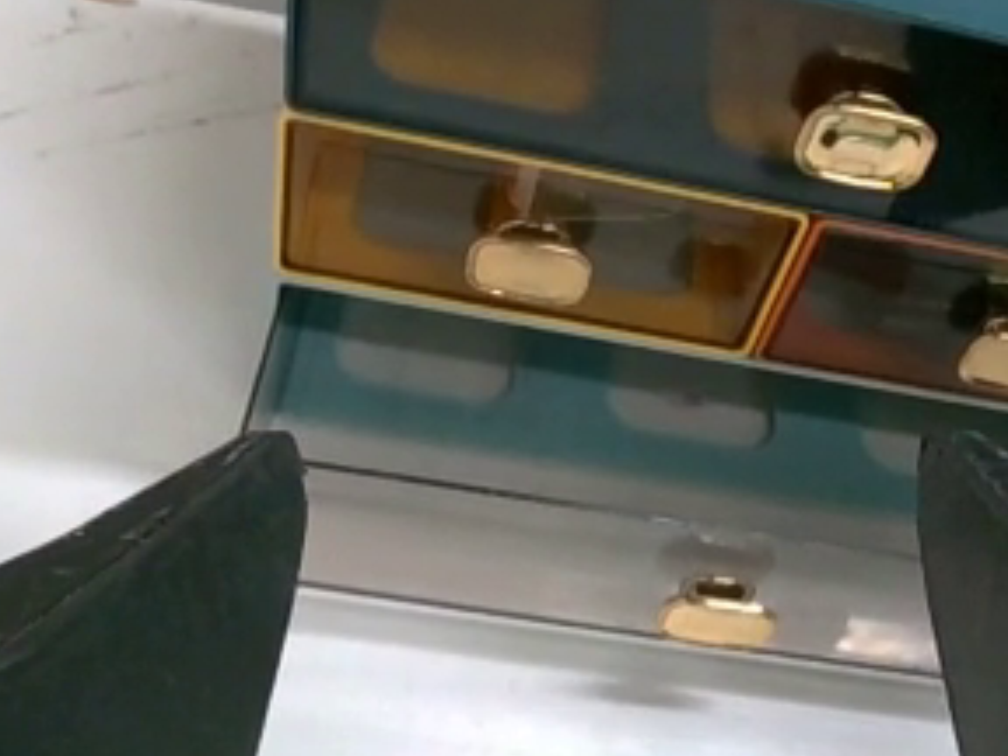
Prompt: Assess: is the gold knob seen at (x=859, y=141) too wide for a finger spread of 5.3 centimeters?
A) Yes
B) No
Response: B

Prompt: In the photo, is the gold knob seen at (x=859, y=141) right or left of the brass knob seen at (x=530, y=264)?
A) left
B) right
Response: B

Prompt: To bring the gold knob seen at (x=859, y=141) over to the brass knob seen at (x=530, y=264), does the robot need to move it down or up in the image?
A) down
B) up
Response: A

